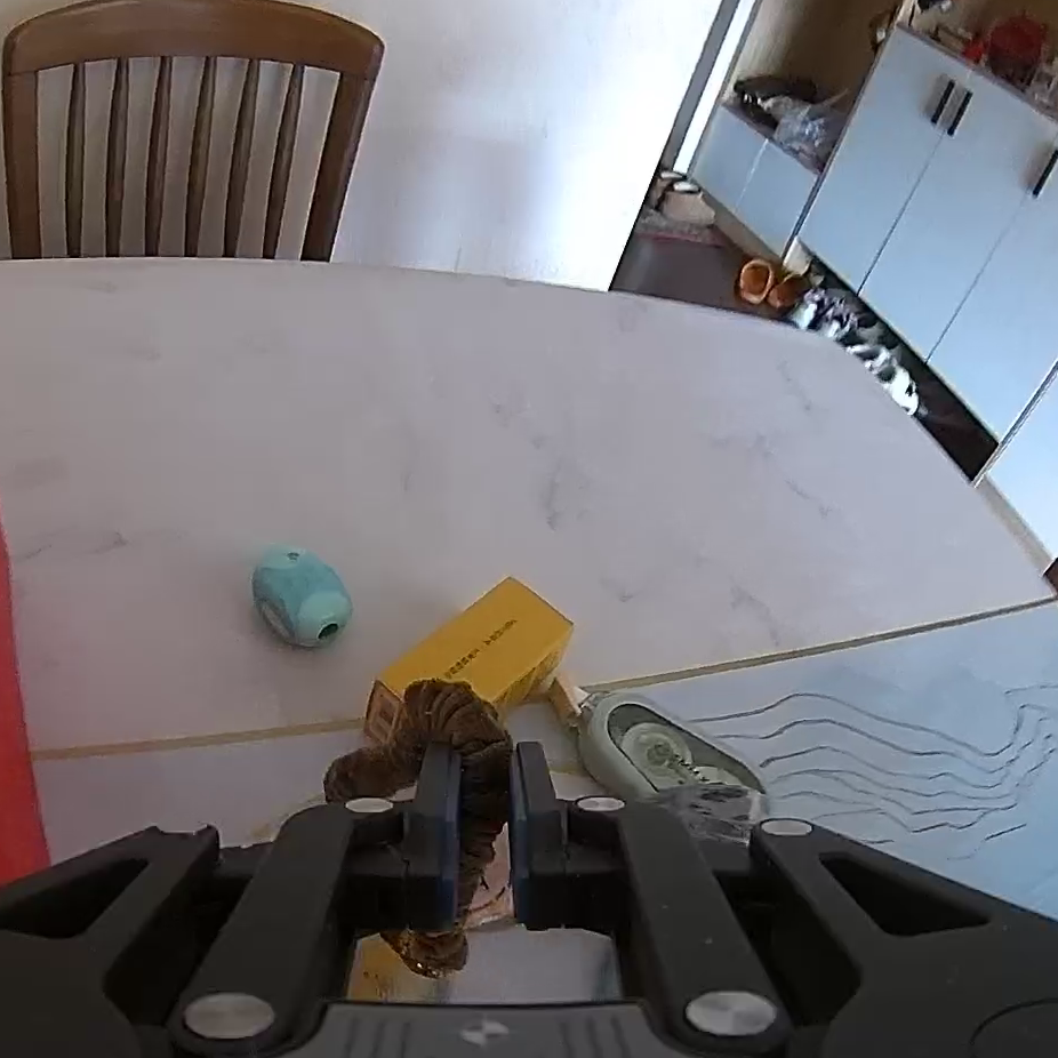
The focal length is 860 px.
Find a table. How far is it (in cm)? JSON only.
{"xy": [606, 439], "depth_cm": 42.9}
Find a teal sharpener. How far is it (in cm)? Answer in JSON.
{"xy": [299, 595], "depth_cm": 28.8}
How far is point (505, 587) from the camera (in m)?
0.299
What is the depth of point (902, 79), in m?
1.945
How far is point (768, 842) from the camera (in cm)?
9.5
